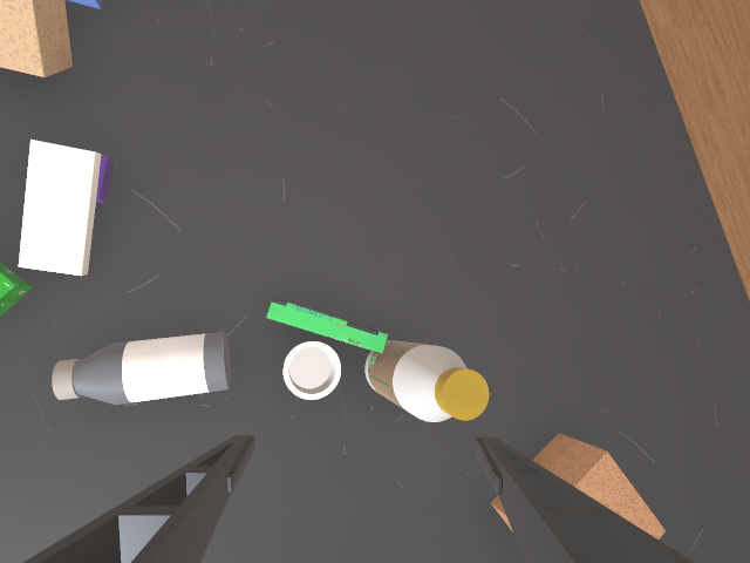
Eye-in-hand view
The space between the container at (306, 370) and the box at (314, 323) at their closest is 0.6 cm.
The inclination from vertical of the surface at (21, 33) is 48°.
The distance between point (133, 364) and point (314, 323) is 13.9 cm.
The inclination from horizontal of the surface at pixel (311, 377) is 0°.
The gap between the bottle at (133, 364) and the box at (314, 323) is 3.6 cm.
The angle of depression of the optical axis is 76°.
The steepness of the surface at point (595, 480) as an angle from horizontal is 0°.
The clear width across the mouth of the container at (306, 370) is 4.0 cm.
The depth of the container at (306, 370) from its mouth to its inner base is 2.6 cm.
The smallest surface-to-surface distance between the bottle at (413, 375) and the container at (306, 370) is 2.7 cm.
